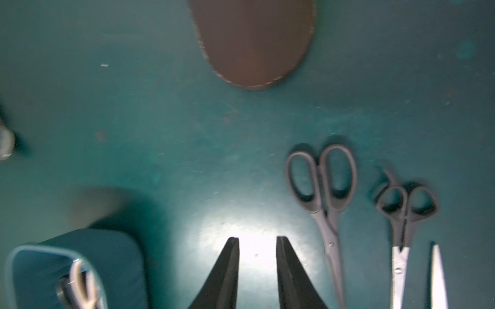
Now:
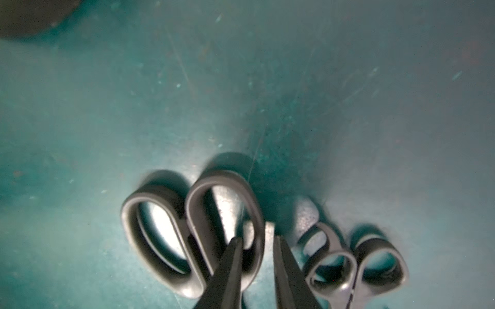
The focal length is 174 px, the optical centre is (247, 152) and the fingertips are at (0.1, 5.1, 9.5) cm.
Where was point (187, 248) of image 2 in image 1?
[316, 183]
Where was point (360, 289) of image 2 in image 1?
[410, 215]
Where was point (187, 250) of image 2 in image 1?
[316, 184]
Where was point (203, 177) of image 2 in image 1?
[327, 145]
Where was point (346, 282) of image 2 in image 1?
[401, 210]
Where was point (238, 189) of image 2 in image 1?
[345, 150]
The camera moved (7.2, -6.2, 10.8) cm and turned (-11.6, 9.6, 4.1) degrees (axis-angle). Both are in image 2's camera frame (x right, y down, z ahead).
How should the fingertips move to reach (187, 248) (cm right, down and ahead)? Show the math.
Same point in image 1: (316, 183)
Lens distortion: small
Without the rotation = (316, 183) rotated by (11.6, -9.6, -4.1) degrees = (284, 143)
Disparity in y = 143 - 248 = -105 px
Pixels from centre = 143 - 152 = -9 px
Depth = (focal length × move down - pixels from centre × move ahead) / disparity = (174 × (-6.2) - (-9) × 10.8) / (-105) = (-1078.8 - (-97.2)) / (-105) = -981.6 / (-105) = 9.3 cm
Right of the camera ≈ -3.3 cm
Down from the camera ≈ 4.8 cm
From the fingertips = (right, down, depth) - fingertips = (-3.3, 4.8, 9.3) - (0.1, 5.1, 9.5) = (-3.4, -0.3, -0.2) cm
If I closed now, would that point be between the fingertips? maybe
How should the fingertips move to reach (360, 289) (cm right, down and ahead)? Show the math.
Same point in image 1: (410, 215)
Lens distortion: small
Without the rotation = (410, 215) rotated by (11.6, -9.6, -4.1) degrees = (359, 163)
Disparity in y = 163 - 289 = -126 px
Pixels from centre = 163 - 152 = 11 px
Depth = (focal length × move down - pixels from centre × move ahead) / disparity = (174 × (-6.2) - 11 × 10.8) / (-126) = (-1078.8 - 118.8) / (-126) = -1197.6 / (-126) = 9.5 cm
Right of the camera ≈ 6.2 cm
Down from the camera ≈ 7.0 cm
From the fingertips = (right, down, depth) - fingertips = (6.2, 7.0, 9.5) - (0.1, 5.1, 9.5) = (6.1, 1.9, 0.0) cm
If I closed now, would that point be between the fingertips? no
